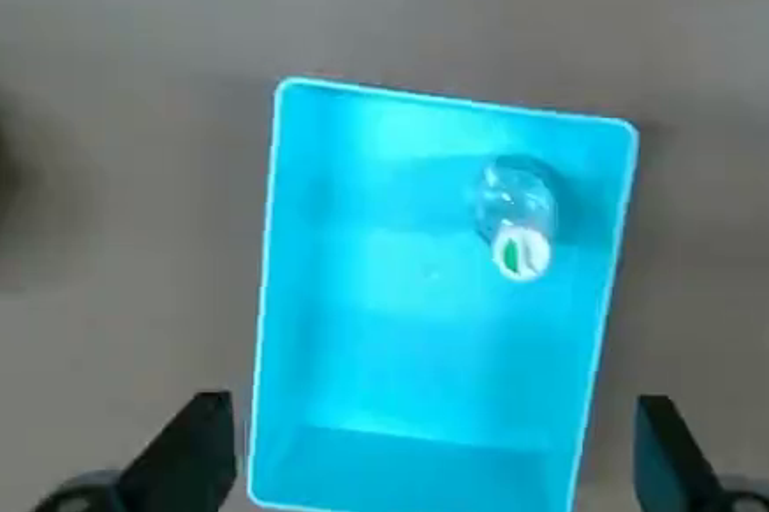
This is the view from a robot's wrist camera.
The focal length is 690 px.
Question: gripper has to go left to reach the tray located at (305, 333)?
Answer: Yes

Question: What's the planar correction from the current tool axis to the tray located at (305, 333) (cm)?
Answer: left 14.1 / down 12.8

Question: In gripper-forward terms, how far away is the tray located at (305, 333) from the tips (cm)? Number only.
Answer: 40.4

